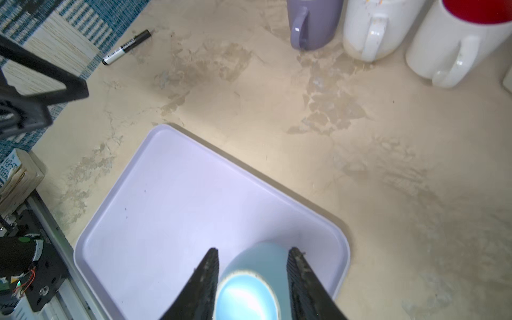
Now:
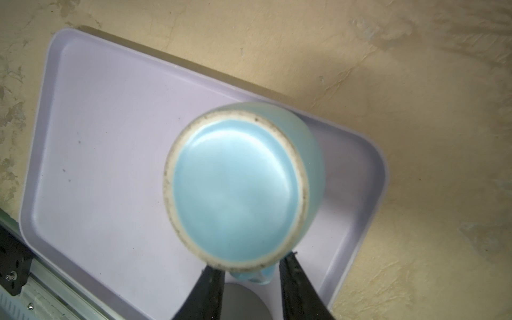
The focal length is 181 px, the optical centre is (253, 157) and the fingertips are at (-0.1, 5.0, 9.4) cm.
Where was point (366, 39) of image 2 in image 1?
[339, 167]
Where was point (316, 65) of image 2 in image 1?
[309, 175]
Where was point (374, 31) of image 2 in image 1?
[343, 164]
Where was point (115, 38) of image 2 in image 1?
[191, 134]
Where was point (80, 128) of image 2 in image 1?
[148, 182]
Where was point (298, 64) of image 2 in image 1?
[299, 173]
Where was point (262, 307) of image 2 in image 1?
out of view
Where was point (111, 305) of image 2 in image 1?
out of view
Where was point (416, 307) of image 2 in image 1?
out of view
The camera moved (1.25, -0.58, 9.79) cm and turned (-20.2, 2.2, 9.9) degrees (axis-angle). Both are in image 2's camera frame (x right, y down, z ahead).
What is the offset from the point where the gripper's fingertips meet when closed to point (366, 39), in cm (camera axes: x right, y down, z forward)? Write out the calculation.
Same point in image 1: (339, 167)
Lens distortion: small, but non-square pixels can throw off triangulation
Estimated depth ~ 14.5 cm
Right of the camera ~ 9.2 cm
Down from the camera ~ -8.9 cm
Offset = (right, down, depth) - fingertips = (9.2, -8.9, 14.5) - (-0.1, 5.0, 9.4) = (9.3, -13.9, 5.1) cm
Between the fingers? no
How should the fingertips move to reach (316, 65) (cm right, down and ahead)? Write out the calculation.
Same point in image 1: (309, 175)
Lens distortion: small, but non-square pixels can throw off triangulation
Estimated depth ~ 15.5 cm
Right of the camera ~ 5.4 cm
Down from the camera ~ -7.4 cm
Offset = (right, down, depth) - fingertips = (5.4, -7.4, 15.5) - (-0.1, 5.0, 9.4) = (5.5, -12.4, 6.1) cm
Between the fingers? no
